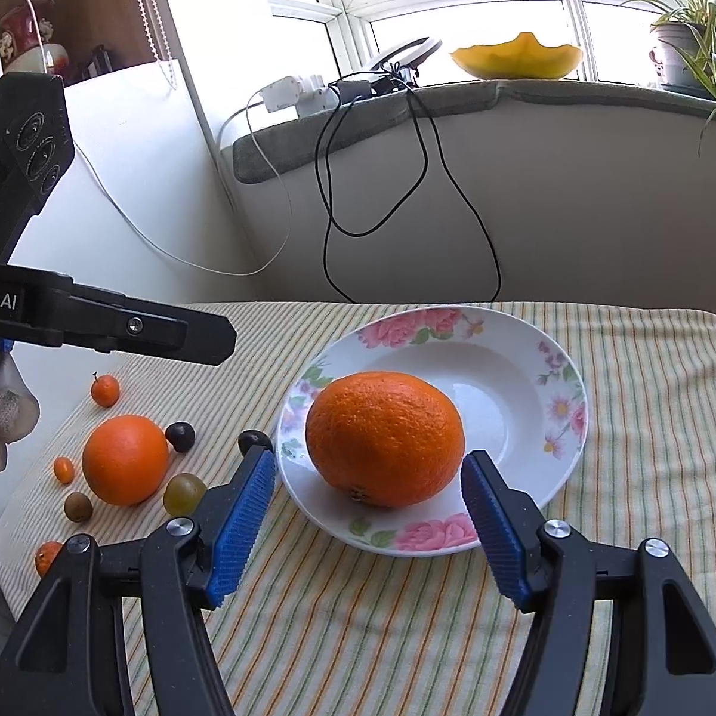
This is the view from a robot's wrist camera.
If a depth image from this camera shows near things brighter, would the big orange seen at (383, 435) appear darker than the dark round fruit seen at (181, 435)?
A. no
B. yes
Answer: A. no
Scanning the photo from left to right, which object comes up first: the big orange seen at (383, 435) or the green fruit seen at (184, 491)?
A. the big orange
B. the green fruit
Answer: B. the green fruit
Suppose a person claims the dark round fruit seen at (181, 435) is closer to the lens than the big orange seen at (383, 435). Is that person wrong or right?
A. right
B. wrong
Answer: B. wrong
